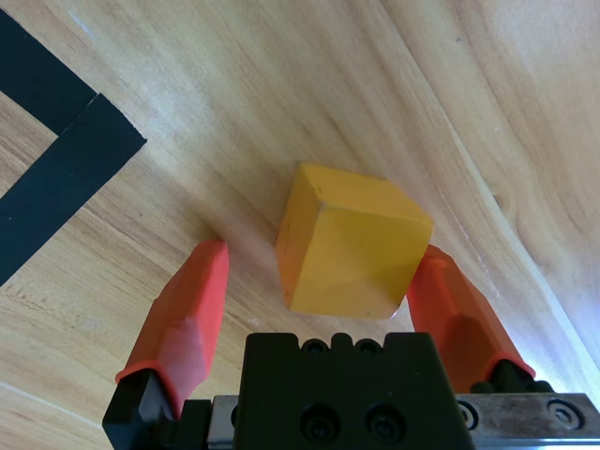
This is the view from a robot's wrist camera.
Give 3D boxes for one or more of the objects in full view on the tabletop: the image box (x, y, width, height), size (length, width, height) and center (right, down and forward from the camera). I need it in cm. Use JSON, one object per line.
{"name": "yellow cube", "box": [277, 163, 156, 156], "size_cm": [3.9, 3.8, 4.2], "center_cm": [1.5, 0.3, 13.1]}

